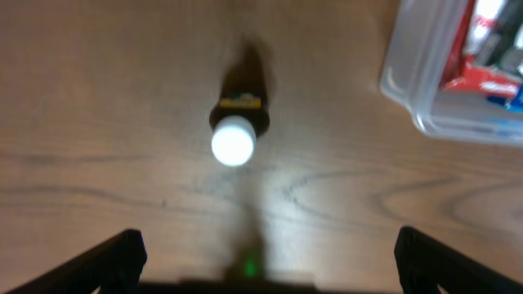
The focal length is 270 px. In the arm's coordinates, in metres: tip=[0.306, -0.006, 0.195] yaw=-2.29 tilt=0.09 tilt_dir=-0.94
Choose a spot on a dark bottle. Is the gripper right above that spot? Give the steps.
Dark bottle: at (239, 118)
Where the gripper would land: (259, 146)
Error right in the image ≈ -0.014 m
Error up in the image ≈ 0.018 m
Image right, in the arm's axes = (cos(yaw), sin(yaw)) = (cos(-2.29), sin(-2.29)) = (-0.659, -0.752)
Image up, in the arm's axes = (-sin(yaw), cos(yaw)) = (0.752, -0.659)
Move = error right × image right + error up × image up = -0.014 × (-0.659, -0.752) + 0.018 × (0.752, -0.659) = (0.023, -0.001) m
Goal = tip + move = (0.306, -0.006) + (0.023, -0.001) = (0.329, -0.007) m
Distance to move = √(0.023² + (-0.001)²) = 0.023 m
Lined up (within 0.02 m)? 0.023 ≥ 0.02, so no
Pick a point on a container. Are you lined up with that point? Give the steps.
Container: at (442, 106)
Where the gripper would land: (259, 146)
Error right in the image ≈ 0.197 m
Error up in the image ≈ 0.008 m
Image right, in the arm's axes = (cos(yaw), sin(yaw)) = (cos(-2.29), sin(-2.29)) = (-0.659, -0.752)
Image up, in the arm's axes = (-sin(yaw), cos(yaw)) = (0.752, -0.659)
Move = error right × image right + error up × image up = 0.197 × (-0.659, -0.752) + 0.008 × (0.752, -0.659) = (-0.124, -0.153) m
Goal = tip + move = (0.306, -0.006) + (-0.124, -0.153) = (0.182, -0.159) m
Distance to move = √((-0.124)² + (-0.153)²) = 0.197 m
Lined up (within 0.02 m)? 0.197 ≥ 0.02, so no
